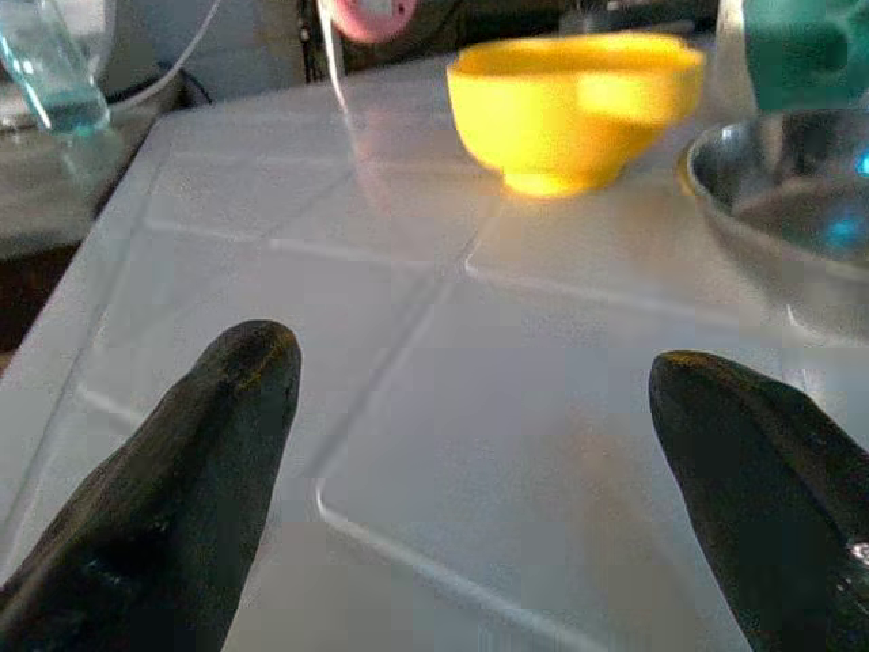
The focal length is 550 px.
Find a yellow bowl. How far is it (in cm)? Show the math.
Location: (553, 112)
Opposite edges: (456, 123), (695, 107)
Span in the image = √((695 - 456)² + (123 - 107)²) = 240 px
Actual span ≈ 10.0 cm
Depth = focal length · actual span / span in the image = 550 · 10.0 / 240 = 22.9 cm
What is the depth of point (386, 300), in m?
0.193
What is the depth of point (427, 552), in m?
0.111
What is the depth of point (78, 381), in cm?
17.2
